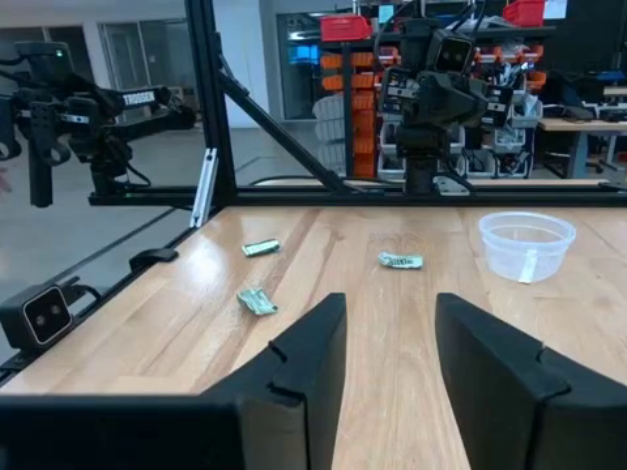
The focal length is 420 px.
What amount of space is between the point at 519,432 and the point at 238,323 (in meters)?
0.383

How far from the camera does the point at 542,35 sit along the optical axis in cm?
203.6

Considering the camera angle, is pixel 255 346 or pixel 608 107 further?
pixel 608 107

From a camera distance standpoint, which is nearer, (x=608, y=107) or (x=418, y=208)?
(x=418, y=208)

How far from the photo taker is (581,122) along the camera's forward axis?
85.10 inches

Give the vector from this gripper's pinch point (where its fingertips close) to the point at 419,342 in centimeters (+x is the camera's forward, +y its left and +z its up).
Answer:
(26.4, -7.6, -7.7)

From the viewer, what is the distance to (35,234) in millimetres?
3313

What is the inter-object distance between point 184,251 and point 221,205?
201 mm

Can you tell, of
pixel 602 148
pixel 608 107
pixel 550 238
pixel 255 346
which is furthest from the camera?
pixel 602 148

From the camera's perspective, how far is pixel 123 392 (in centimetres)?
34.4

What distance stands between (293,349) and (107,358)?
372 mm

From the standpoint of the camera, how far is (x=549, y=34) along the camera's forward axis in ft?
6.645

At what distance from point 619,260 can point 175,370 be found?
512 mm

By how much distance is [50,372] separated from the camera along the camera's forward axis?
1.230 feet

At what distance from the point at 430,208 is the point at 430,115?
0.212 m

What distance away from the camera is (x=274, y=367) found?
67 millimetres

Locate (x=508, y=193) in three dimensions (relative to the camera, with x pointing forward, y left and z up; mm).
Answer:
(705, -338, 71)

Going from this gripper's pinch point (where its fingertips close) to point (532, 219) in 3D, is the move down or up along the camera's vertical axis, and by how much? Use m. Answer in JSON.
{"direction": "up", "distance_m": 0.038}

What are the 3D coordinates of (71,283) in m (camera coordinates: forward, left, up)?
(0.461, 0.251, -0.051)

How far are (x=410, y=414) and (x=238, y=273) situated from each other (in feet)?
0.970

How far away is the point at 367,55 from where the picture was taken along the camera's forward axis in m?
2.520

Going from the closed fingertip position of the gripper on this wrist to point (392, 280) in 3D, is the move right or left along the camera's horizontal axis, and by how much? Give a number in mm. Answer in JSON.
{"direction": "right", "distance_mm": 72}

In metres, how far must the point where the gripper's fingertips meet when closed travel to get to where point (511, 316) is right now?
0.342

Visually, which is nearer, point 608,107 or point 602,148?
point 608,107

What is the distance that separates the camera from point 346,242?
1.953 ft

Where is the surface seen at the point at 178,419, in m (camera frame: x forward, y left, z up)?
(0.036, 0.011, -0.015)

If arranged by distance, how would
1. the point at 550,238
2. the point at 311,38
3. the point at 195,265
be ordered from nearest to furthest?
the point at 550,238
the point at 195,265
the point at 311,38
